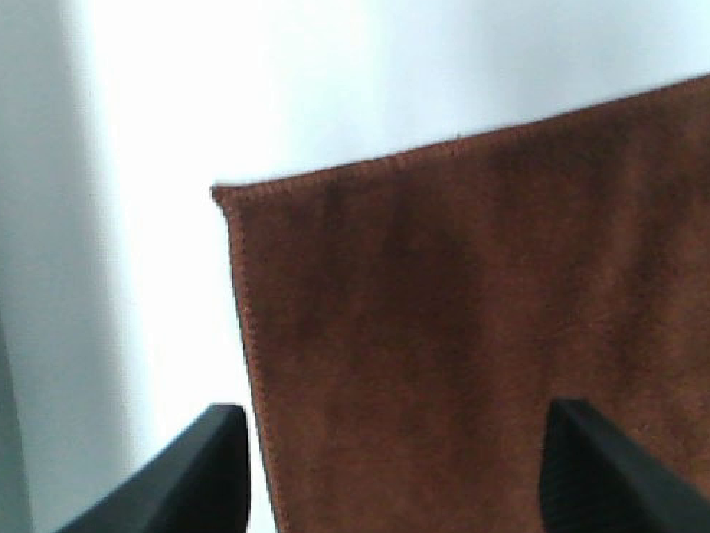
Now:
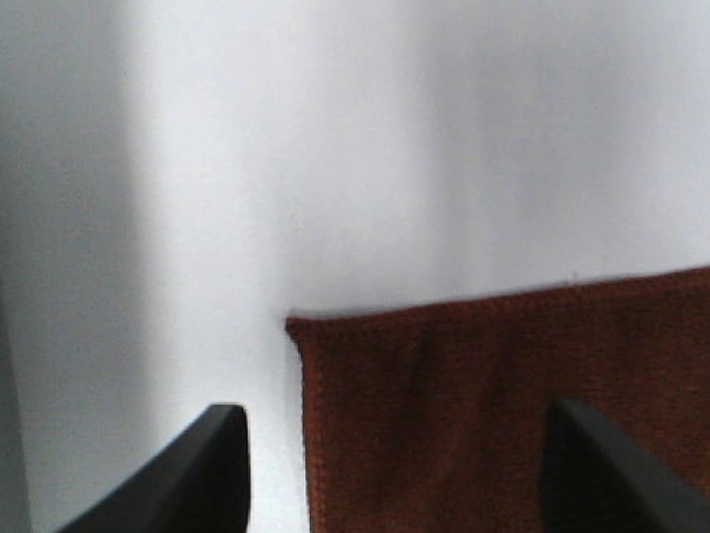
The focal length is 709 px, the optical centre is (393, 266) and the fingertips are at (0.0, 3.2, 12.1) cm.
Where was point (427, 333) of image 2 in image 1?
[332, 190]
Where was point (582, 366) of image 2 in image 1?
[469, 208]
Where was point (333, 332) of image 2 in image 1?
[251, 195]
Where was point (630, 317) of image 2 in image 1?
[507, 160]
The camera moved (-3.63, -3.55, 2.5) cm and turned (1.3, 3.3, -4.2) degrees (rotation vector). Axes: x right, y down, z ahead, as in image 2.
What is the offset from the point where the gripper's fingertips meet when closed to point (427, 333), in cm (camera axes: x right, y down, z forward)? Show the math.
Same point in image 1: (332, 190)
Lens distortion: small
Without the rotation = (332, 190) rotated by (-1.3, -3.3, 4.2) degrees = (296, 200)
Parallax in y = 200 - 333 = -133 px
Pixels from centre = 200 - 266 = -66 px
Depth = (focal length × move down - pixels from centre × move ahead) / parallax = (709 × (-3.55) - (-66) × 2.5) / (-133) = (-2516.95 - (-165)) / (-133) = -2351.95 / (-133) = 17.7 cm
Right of the camera = (x - centre x) × depth / focal length = (427 - 393) × 17.7 / 709 = 0.8 cm
Down from the camera = (y - centre y) × depth / focal length = (333 - 266) × 17.7 / 709 = 1.7 cm
Offset = (right, down, depth) - fingertips = (0.8, 1.7, 17.7) - (0.0, 3.2, 12.1) = (0.8, -1.5, 5.6) cm
If I closed now, would that point be between the fingertips? no
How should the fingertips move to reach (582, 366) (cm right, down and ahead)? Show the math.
Same point in image 1: (469, 208)
Lens distortion: small
Without the rotation = (469, 208) rotated by (-1.3, -3.3, 4.2) degrees = (431, 229)
Parallax in x = 431 - 582 = -151 px
Pixels from centre = 431 - 393 = 38 px
Depth = (focal length × move right - pixels from centre × move ahead) / parallax = (709 × (-3.63) - 38 × 2.5) / (-151) = (-2573.67 - 95) / (-151) = -2668.67 / (-151) = 17.7 cm
Right of the camera = (x - centre x) × depth / focal length = (582 - 393) × 17.7 / 709 = 4.7 cm
Down from the camera = (y - centre y) × depth / focal length = (366 - 266) × 17.7 / 709 = 2.5 cm
Offset = (right, down, depth) - fingertips = (4.7, 2.5, 17.7) - (0.0, 3.2, 12.1) = (4.7, -0.7, 5.6) cm
If I closed now, would that point be between the fingertips? no
